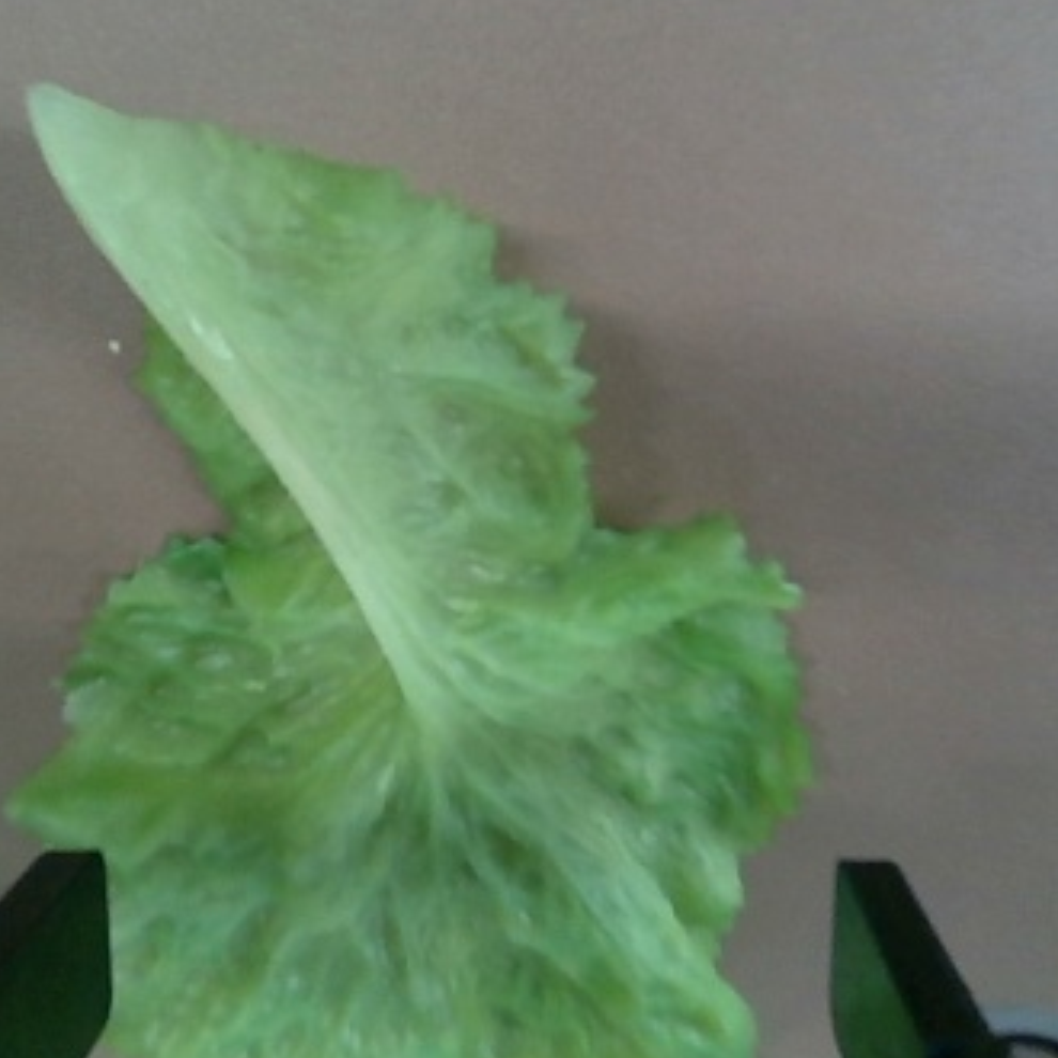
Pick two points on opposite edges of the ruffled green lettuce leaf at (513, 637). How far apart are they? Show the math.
Real span ≈ 10.4 cm
Edges: (88, 628), (790, 644)
Span in the image = √((790 - 88)² + (644 - 628)²) = 702 px
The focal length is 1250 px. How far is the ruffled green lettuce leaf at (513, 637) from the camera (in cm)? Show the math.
Depth = focal length · real span / span in the image = 1250 · 10.4 / 702 = 18.5 cm
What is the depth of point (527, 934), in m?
0.188
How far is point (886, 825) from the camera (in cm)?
20.1
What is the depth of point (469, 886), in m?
0.183
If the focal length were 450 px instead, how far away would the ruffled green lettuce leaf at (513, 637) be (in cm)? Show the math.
Depth = focal length · real span / span in the image = 450 · 10.4 / 702 = 6.7 cm
